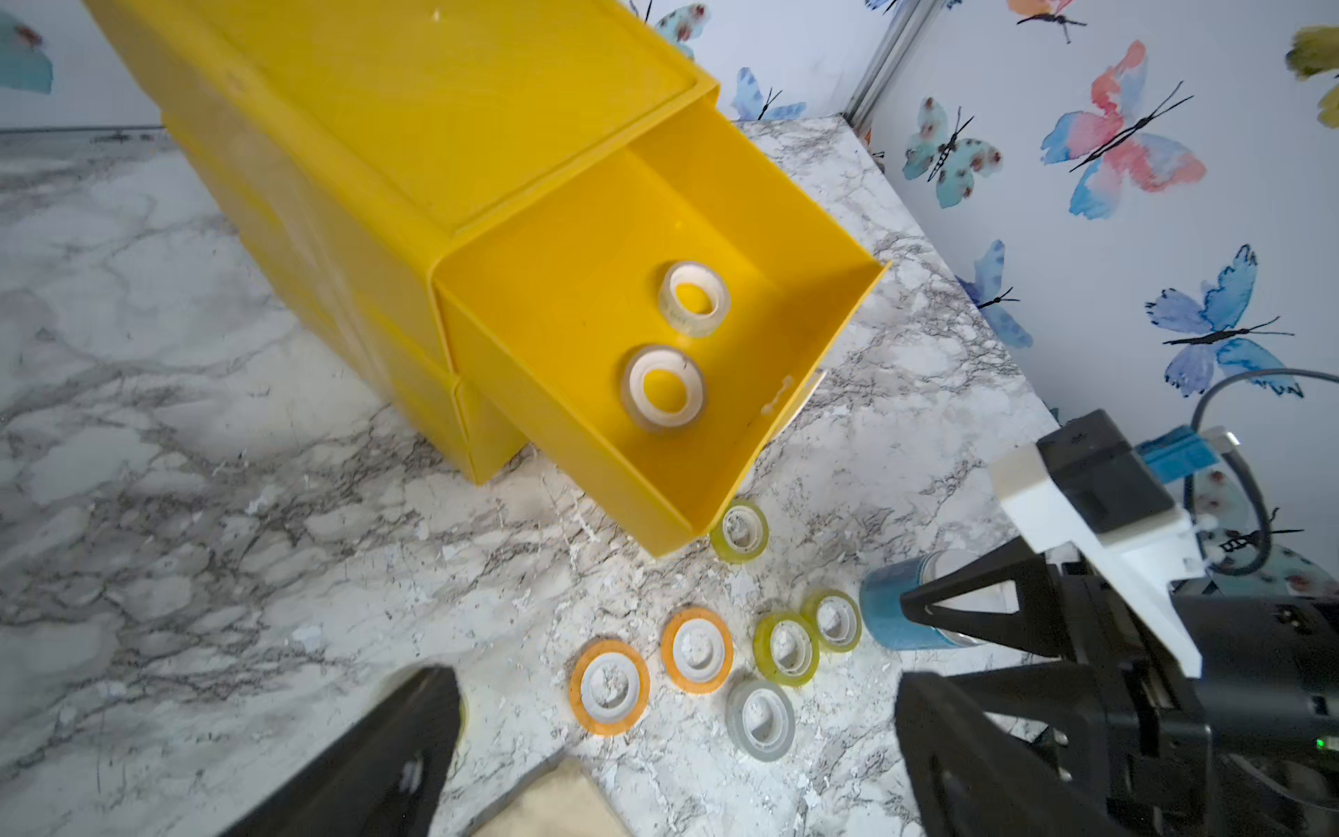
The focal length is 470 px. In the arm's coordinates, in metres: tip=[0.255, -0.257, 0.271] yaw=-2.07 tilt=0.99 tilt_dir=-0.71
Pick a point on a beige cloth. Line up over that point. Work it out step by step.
Beige cloth: pixel (560, 806)
Spot straight below the gripper: (560, 694)
Offset right in the image ≈ 0.004 m
Offset up in the image ≈ -0.056 m
Image right, in the arm's axes = (cos(yaw), sin(yaw)) = (cos(-2.07), sin(-2.07)) = (-0.479, -0.878)
Image up, in the arm's axes = (-sin(yaw), cos(yaw)) = (0.878, -0.479)
Move = offset right · image right + offset up · image up = 0.004 · (-0.479, -0.878) + (-0.056) · (0.878, -0.479) = (-0.051, 0.023) m
Target = tip + move = (0.255, -0.257) + (-0.051, 0.023) = (0.204, -0.234) m
Length of the move = √((-0.051)² + 0.023²) = 0.056 m
Already lined up (within 0.02 m)? 0.056 ≥ 0.02, so no
